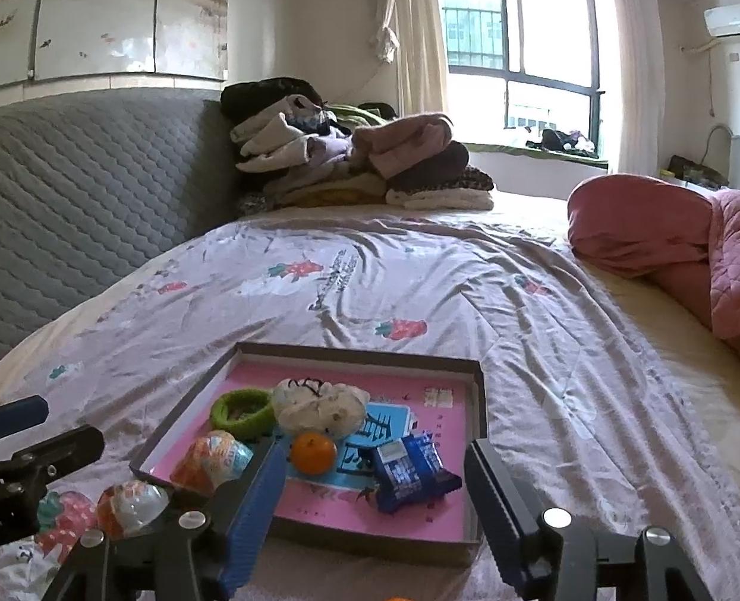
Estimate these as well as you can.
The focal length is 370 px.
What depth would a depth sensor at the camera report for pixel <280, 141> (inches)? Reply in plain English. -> It's roughly 49.7 in from the lens.
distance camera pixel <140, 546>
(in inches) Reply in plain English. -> 2.3 in or so.
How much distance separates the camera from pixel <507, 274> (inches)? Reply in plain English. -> I'd estimate 25.3 in.
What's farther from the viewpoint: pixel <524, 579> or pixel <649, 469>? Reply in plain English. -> Pixel <649, 469> is farther.
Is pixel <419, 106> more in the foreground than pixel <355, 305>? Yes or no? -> No.
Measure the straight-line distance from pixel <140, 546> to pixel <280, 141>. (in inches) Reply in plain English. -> Roughly 55.2 in.
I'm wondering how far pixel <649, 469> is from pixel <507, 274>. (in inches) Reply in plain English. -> My estimate is 17.9 in.
